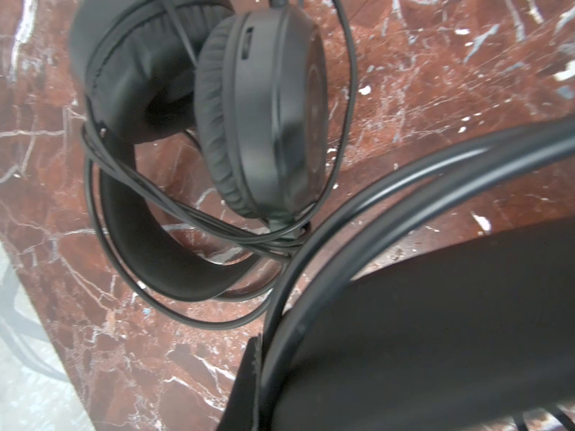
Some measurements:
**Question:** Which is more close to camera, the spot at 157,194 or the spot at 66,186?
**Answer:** The spot at 157,194.

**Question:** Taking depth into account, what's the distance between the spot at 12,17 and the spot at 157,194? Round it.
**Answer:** 31 cm.

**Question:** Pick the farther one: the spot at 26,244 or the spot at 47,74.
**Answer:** The spot at 26,244.

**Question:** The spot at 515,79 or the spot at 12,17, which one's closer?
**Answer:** The spot at 515,79.

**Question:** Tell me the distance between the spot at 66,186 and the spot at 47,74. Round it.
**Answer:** 11 cm.

